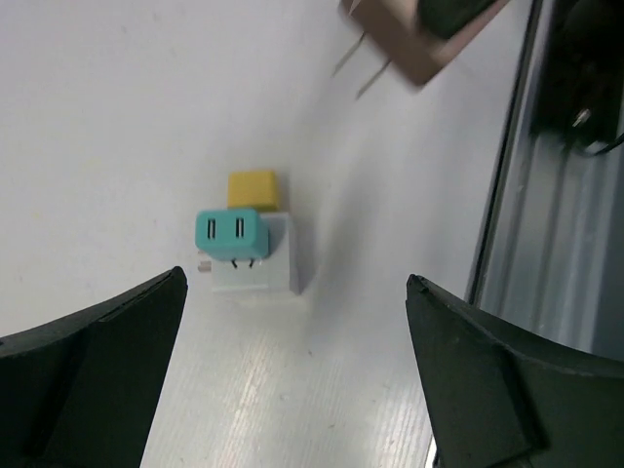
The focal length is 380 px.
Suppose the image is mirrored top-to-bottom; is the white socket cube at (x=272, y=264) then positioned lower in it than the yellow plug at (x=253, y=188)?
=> no
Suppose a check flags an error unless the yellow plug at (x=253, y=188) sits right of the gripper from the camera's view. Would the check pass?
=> no
